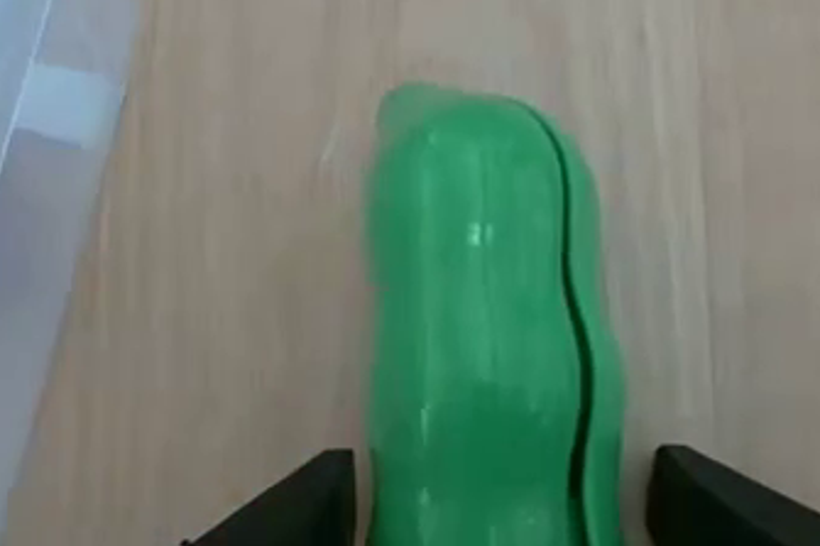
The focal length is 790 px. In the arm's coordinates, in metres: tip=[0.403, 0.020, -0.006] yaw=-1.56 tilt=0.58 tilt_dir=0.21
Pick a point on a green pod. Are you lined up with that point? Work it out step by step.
Green pod: at (498, 397)
Going straight down, the gripper lands at: (504, 477)
Gap right in the image ≈ 0.000 m
Gap up in the image ≈ 0.008 m
Image right, in the arm's axes = (cos(yaw), sin(yaw)) = (cos(-1.56), sin(-1.56)) = (0.011, -1.000)
Image up, in the arm's axes = (-sin(yaw), cos(yaw)) = (1.000, 0.011)
Move = gap right * image right + gap up * image up = 0.000 * (0.011, -1.000) + 0.008 * (1.000, 0.011) = (0.008, 0.000) m
Target = tip + move = (0.403, 0.020) + (0.008, 0.000) = (0.411, 0.020) m
Distance to move = sqrt(0.008^2 + 0.000^2) = 0.008 m
Lined up (within 0.02 m)? 0.008 < 0.02, so yes
